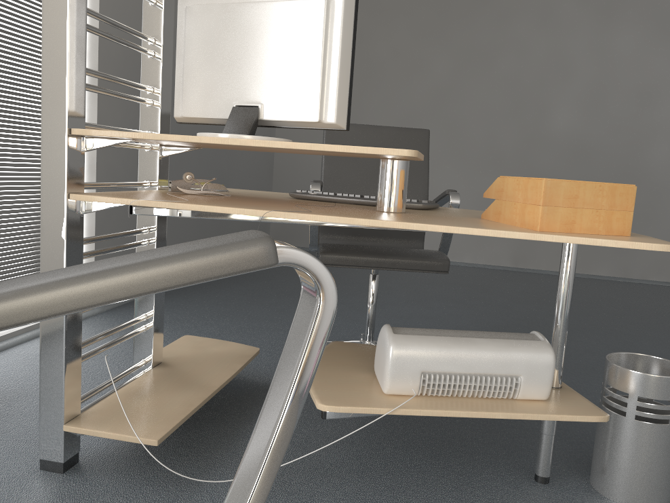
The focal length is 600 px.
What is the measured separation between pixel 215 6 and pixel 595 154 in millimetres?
4762

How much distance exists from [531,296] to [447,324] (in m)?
1.32

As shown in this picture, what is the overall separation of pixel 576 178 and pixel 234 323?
378cm

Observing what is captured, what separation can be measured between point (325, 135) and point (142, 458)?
62.1 inches

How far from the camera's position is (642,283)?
5.50 m

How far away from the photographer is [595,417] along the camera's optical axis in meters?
1.48

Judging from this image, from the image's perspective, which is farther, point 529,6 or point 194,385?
point 529,6

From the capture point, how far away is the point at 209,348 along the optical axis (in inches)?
88.9

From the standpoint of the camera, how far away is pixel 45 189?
1482mm

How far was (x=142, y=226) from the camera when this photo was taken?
77.0 inches

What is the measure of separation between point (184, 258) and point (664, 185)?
5909 mm

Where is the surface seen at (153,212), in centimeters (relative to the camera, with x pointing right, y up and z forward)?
(-44, 10, 147)

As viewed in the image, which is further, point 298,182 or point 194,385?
point 298,182

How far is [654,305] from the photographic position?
446 centimetres

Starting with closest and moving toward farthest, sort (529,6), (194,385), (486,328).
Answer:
(194,385), (486,328), (529,6)

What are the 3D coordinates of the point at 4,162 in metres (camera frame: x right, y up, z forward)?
(-1.39, 0.37, 2.53)

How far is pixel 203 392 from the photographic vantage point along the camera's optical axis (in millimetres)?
1833

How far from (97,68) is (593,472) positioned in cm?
277

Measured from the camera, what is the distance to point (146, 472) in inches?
63.3

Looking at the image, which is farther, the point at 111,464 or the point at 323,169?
the point at 323,169

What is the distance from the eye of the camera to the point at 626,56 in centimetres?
533

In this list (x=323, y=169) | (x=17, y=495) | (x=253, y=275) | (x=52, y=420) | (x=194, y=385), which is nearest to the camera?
(x=17, y=495)

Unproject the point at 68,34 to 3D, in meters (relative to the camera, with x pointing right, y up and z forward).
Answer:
(-0.63, 0.51, 1.42)
